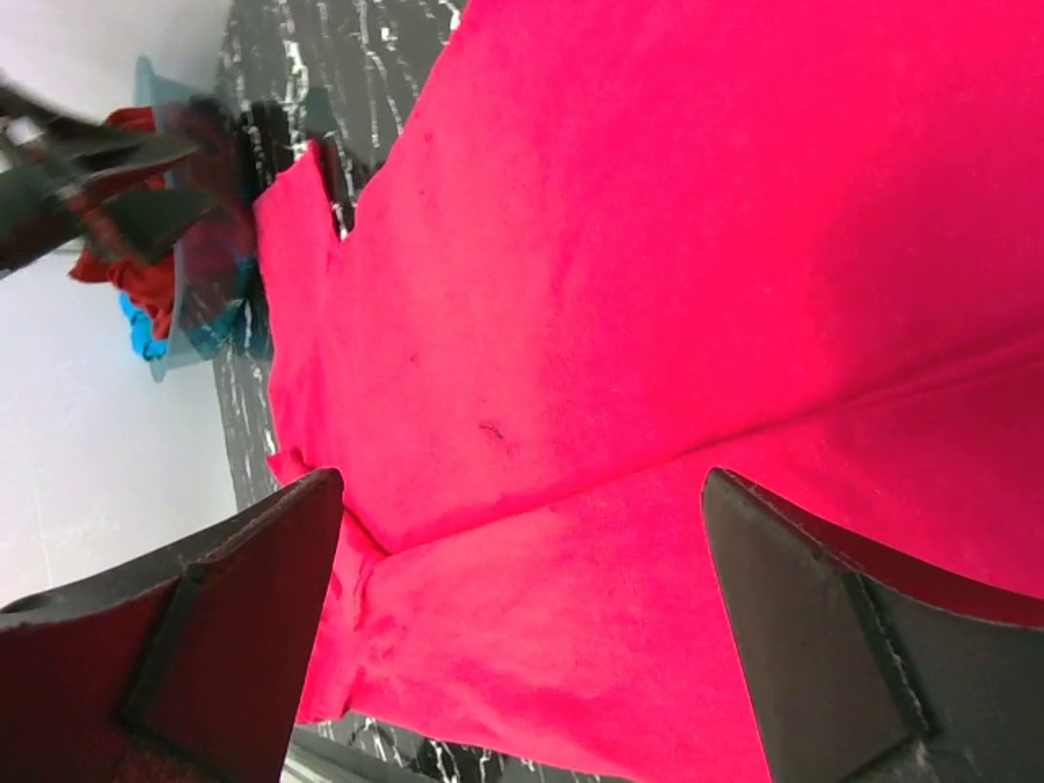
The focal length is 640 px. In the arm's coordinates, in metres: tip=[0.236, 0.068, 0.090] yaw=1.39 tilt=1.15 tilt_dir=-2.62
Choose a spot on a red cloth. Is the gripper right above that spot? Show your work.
Red cloth: pixel (664, 243)
Going straight down, the gripper lands at: (726, 447)
Error right in the picture ≈ -0.024 m
Error up in the picture ≈ 0.062 m
Picture right, in the arm's axes = (cos(yaw), sin(yaw)) = (cos(1.39), sin(1.39)) = (0.180, 0.984)
Picture up, in the arm's axes = (-sin(yaw), cos(yaw)) = (-0.984, 0.180)
Move = error right × picture right + error up × picture up = -0.024 × (0.180, 0.984) + 0.062 × (-0.984, 0.180) = (-0.065, -0.012) m
New position = tip + move = (0.236, 0.068) + (-0.065, -0.012) = (0.171, 0.056) m
Length of the move = √((-0.065)² + (-0.012)²) = 0.066 m
Lined up (within 0.02 m)? 0.066 ≥ 0.02, so no
